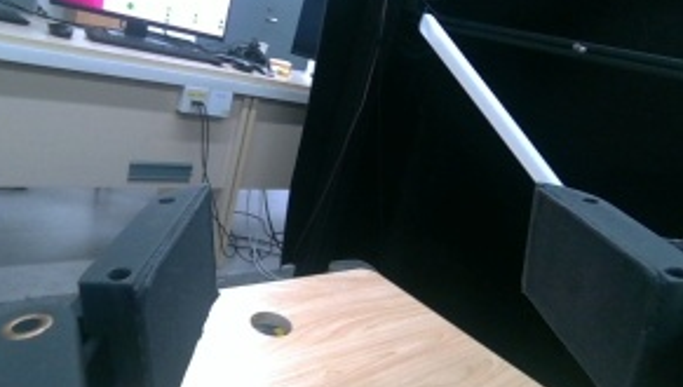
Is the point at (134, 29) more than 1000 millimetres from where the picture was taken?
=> Yes.
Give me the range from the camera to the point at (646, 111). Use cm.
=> Its depth is about 115.0 centimetres.
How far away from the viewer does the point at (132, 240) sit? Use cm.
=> About 7.7 centimetres.
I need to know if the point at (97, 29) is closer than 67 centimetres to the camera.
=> No.
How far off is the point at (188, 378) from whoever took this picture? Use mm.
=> The depth is 466 millimetres.
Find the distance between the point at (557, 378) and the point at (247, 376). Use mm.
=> Looks like 1110 millimetres.
